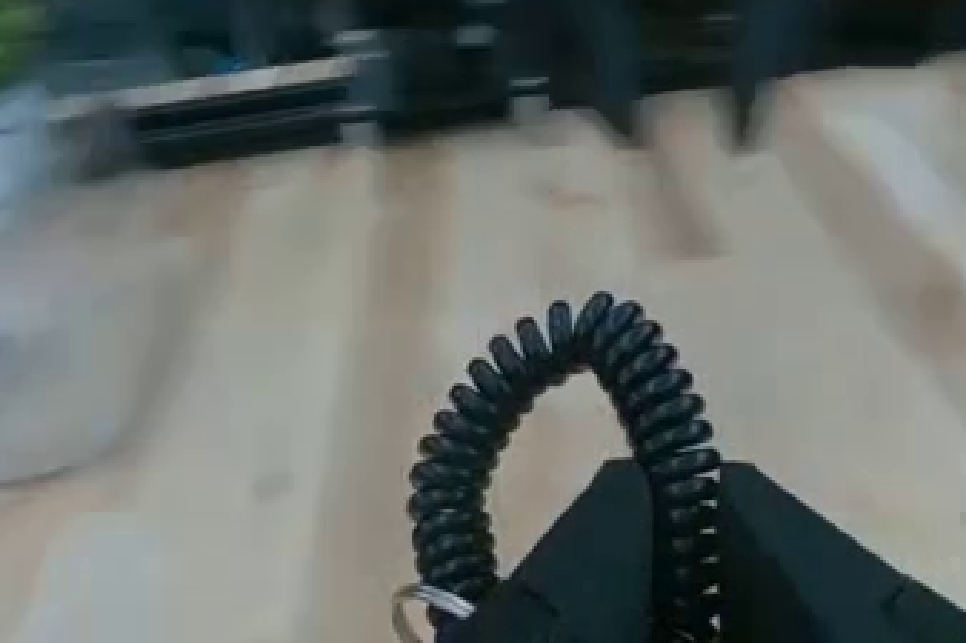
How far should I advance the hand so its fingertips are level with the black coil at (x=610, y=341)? Roughly 0.5 inches.
